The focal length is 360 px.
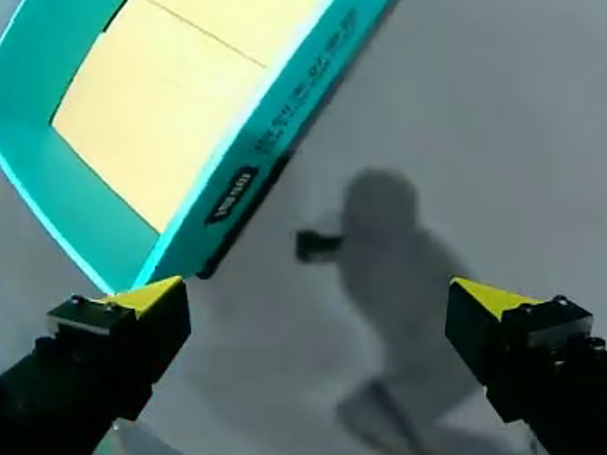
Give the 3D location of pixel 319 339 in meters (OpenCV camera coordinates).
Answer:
(0.015, 0.121, 0.373)

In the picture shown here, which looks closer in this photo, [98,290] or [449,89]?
[449,89]

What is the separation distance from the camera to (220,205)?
0.910 feet

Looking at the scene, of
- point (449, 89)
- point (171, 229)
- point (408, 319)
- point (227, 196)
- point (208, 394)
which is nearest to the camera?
point (171, 229)

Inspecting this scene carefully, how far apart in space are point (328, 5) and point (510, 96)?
23.1 cm

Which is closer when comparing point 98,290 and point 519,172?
point 519,172

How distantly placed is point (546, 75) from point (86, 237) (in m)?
0.48

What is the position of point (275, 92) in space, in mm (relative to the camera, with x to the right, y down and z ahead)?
(-19, -86, 220)

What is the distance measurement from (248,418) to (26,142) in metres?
0.41

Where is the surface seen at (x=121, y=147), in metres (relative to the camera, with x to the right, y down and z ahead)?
(-0.210, -0.082, 0.371)

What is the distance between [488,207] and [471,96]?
0.11 m

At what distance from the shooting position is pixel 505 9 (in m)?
0.29

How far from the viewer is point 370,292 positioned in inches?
14.09

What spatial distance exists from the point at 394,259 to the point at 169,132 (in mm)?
269

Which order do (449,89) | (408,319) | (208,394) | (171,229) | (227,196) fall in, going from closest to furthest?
1. (171,229)
2. (227,196)
3. (449,89)
4. (408,319)
5. (208,394)

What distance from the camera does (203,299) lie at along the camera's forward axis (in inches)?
15.16

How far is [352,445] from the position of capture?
389mm

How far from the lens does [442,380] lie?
36.1 cm

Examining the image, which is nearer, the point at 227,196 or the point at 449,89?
the point at 227,196

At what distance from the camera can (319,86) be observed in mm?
305

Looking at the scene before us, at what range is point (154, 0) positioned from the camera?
0.34 metres

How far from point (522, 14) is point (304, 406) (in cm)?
51.2

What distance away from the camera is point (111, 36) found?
1.167 feet
